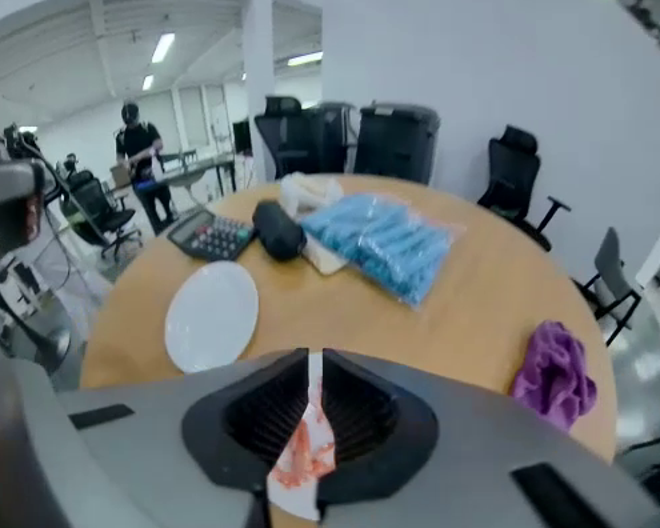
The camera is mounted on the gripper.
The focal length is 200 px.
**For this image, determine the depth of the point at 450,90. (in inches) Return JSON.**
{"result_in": 47.6}

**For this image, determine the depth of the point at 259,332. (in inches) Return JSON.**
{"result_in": 9.2}

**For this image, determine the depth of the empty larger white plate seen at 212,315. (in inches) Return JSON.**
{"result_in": 9.4}

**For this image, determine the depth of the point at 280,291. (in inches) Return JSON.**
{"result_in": 11.2}

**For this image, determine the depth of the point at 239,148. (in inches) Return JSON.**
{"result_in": 86.9}

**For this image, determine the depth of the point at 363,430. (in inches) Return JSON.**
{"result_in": 3.0}

